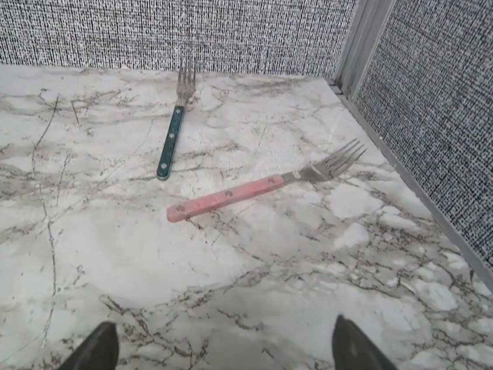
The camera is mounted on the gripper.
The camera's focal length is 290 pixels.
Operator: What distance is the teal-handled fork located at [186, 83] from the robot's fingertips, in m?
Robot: Something like 0.38 m.
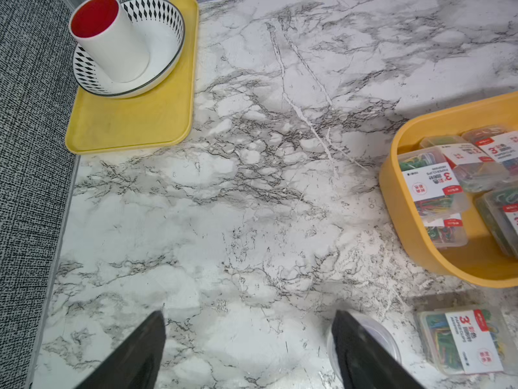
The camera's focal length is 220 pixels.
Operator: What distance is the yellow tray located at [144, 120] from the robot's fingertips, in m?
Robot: Something like 0.35 m.
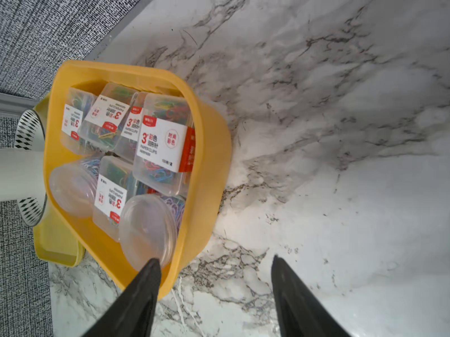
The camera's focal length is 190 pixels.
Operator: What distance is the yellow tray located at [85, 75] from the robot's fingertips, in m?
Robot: Something like 0.24 m.
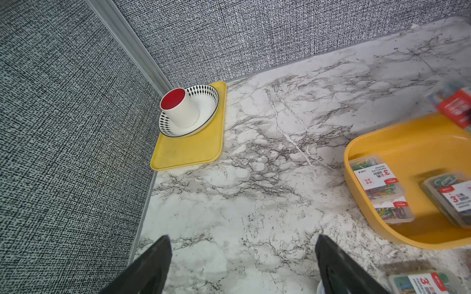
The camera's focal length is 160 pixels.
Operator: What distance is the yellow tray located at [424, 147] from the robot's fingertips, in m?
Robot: Something like 0.39 m.
